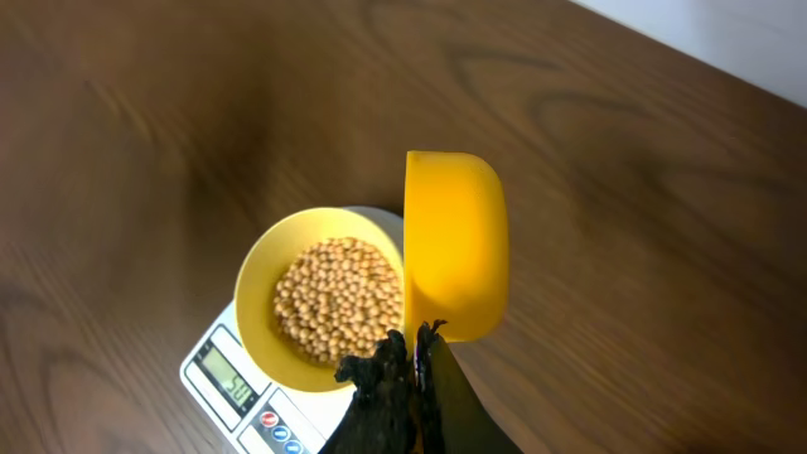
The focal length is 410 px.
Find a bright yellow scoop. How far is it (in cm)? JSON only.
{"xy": [455, 212], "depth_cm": 11.5}
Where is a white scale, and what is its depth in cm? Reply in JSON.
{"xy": [279, 420], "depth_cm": 31.1}
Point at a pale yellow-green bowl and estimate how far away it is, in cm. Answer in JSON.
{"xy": [318, 225], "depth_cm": 29.0}
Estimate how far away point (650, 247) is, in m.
0.312
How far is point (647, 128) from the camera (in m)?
0.335
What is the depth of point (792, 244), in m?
0.295
